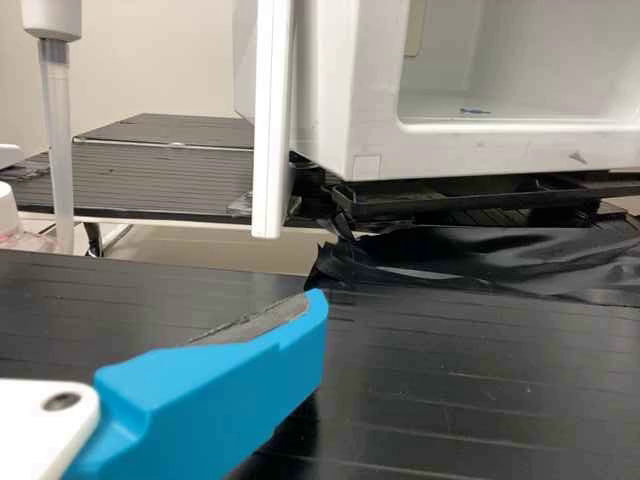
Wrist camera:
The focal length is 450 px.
Question: what depth is pixel (621, 197) at
Answer: 40.7 cm

Question: How far back from the lens is pixel (526, 328)?
Answer: 22.7 cm

Question: Which one is less deep in the scene, pixel (589, 30) or pixel (69, 152)?
Answer: pixel (69, 152)

